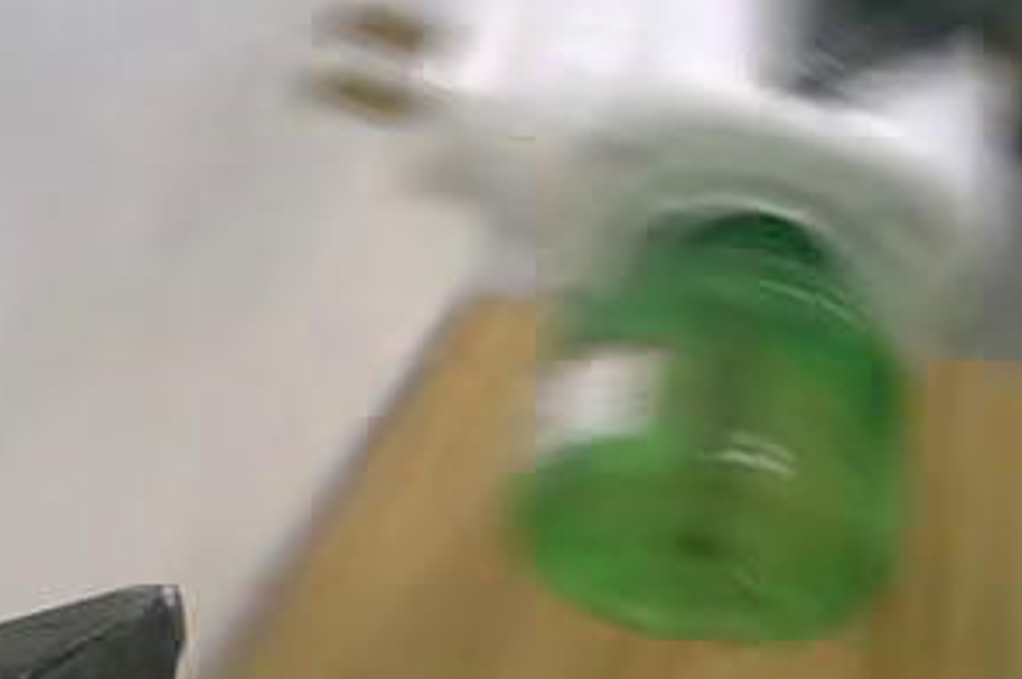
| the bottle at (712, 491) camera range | 0.146 meters. |
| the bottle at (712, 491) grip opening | 0.042 meters. |
